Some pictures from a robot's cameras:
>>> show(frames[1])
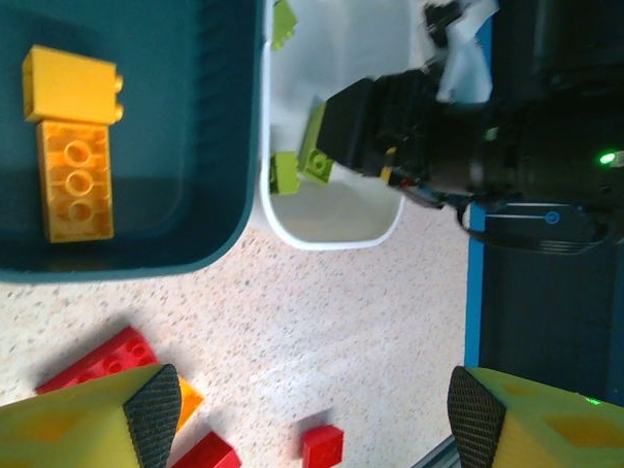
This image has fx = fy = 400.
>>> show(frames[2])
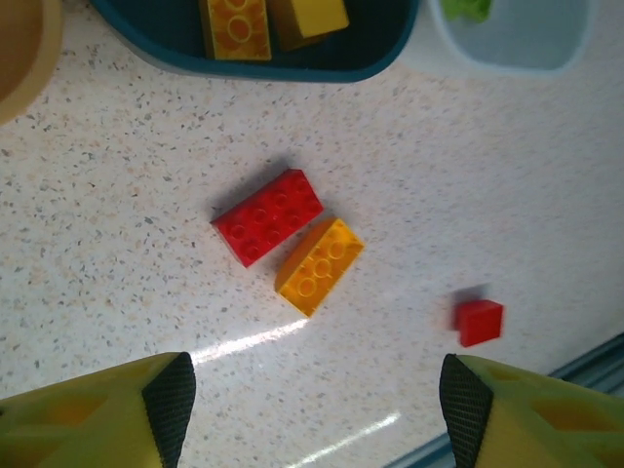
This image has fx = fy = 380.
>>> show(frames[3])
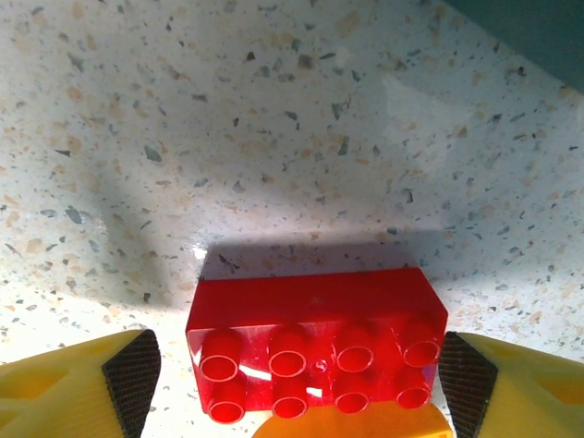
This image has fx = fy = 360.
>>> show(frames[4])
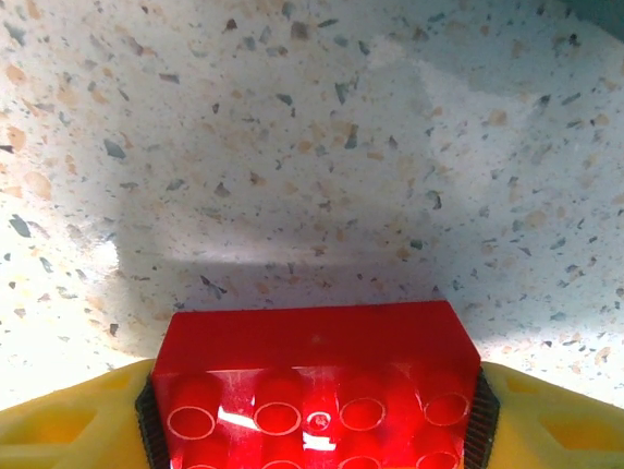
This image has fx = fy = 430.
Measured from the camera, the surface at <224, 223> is 3.4 inches away.
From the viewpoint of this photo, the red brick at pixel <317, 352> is 3.3 inches away.
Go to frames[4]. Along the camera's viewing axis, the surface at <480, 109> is 3.1 inches out.
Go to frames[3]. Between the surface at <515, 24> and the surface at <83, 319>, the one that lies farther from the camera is the surface at <83, 319>.
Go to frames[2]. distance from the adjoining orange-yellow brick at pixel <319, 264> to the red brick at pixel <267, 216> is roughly 2.0 inches
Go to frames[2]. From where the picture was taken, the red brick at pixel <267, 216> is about 9.0 inches away.
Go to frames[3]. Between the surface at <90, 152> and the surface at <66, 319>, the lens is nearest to the surface at <90, 152>.
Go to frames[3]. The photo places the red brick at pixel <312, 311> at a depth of 3.5 inches.
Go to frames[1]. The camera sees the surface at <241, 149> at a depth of 9.9 inches.
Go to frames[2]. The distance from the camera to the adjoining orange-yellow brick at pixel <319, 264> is 10.0 inches.
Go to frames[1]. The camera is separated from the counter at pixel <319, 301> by 15.3 inches.
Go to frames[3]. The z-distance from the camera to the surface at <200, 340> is 3.4 inches.
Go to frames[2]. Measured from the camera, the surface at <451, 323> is 13.8 inches away.
